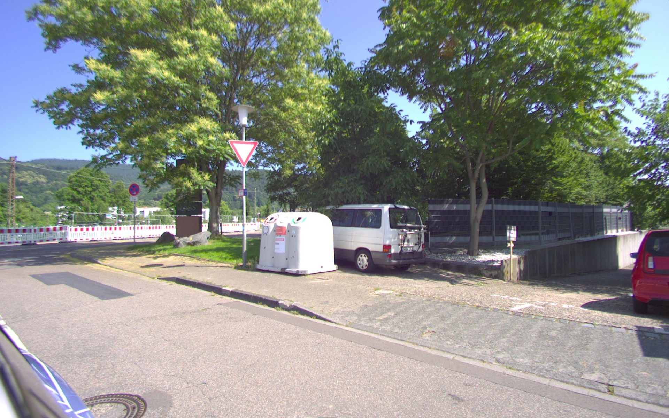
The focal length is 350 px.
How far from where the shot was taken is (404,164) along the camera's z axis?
11.0 meters

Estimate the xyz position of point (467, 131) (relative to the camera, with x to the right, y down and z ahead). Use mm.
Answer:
(4034, -2155, 10120)

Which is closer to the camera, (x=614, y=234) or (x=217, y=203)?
(x=217, y=203)

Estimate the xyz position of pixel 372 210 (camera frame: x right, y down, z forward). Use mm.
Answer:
(1156, 81, 9375)

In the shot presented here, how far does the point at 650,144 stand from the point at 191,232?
18796mm

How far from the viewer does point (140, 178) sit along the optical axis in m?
13.7

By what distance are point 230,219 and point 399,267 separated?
3690 centimetres

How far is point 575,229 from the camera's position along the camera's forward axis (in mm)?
17928

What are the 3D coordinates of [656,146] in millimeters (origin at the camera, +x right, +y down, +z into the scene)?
(9032, -1641, 9592)

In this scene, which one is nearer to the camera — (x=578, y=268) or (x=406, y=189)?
(x=406, y=189)

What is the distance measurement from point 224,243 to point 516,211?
12.4 meters

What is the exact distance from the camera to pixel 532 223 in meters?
14.1

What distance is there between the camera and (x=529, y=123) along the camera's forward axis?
40.2ft

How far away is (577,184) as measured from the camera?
25731mm

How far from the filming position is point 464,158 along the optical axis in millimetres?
11776

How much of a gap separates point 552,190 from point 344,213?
1800 cm

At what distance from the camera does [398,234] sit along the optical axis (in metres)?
9.07

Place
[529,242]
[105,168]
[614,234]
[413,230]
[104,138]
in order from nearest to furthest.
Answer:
[413,230], [105,168], [529,242], [104,138], [614,234]

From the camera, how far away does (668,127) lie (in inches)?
396

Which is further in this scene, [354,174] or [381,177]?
[354,174]

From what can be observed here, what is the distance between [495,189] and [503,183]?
1.58 ft

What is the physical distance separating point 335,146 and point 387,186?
6.48 ft

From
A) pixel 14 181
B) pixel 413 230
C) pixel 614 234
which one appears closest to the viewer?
pixel 413 230
